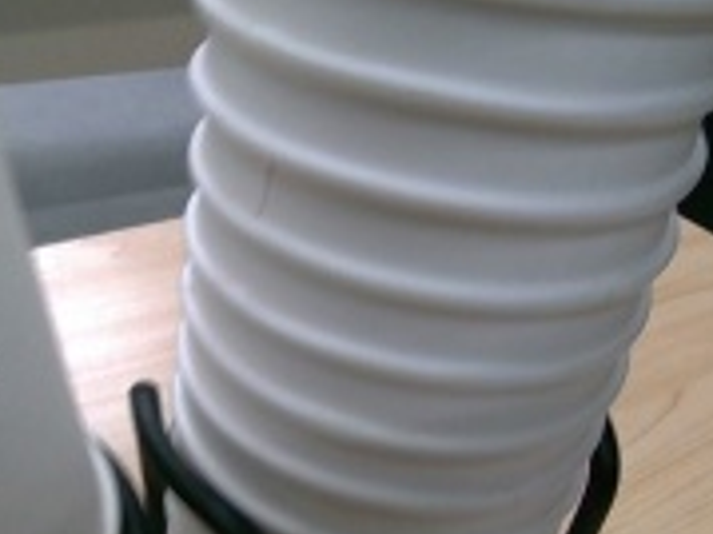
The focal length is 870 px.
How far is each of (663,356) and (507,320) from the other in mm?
338

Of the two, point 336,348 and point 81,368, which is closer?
point 336,348

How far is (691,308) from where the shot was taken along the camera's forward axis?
0.480 meters

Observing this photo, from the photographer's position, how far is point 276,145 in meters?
0.123

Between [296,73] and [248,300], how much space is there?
0.129 ft

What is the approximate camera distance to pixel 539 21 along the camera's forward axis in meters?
0.108

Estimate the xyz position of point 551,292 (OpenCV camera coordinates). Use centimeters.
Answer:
(2.8, 0.4, 12.9)

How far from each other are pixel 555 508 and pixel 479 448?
36 millimetres

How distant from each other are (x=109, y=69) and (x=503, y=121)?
1616 millimetres

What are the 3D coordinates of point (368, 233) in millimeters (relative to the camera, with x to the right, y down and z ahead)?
(1, -5, 125)

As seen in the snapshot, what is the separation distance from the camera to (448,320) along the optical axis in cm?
12.9

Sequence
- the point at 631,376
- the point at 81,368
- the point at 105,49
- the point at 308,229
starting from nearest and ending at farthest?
the point at 308,229
the point at 81,368
the point at 631,376
the point at 105,49

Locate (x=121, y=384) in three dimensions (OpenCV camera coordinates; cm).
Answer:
(-10.4, 5.2, 37.6)

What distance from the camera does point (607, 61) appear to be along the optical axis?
11.2 cm

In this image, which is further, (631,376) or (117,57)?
(117,57)

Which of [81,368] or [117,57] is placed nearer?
[81,368]

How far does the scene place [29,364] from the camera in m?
0.110

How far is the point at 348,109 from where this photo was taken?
0.117m

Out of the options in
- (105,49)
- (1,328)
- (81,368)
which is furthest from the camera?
(105,49)

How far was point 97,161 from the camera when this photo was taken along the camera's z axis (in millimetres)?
2032

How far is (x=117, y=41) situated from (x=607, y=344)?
158.7cm

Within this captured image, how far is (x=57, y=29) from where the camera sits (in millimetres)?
1524

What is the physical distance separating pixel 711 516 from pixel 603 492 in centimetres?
18.4
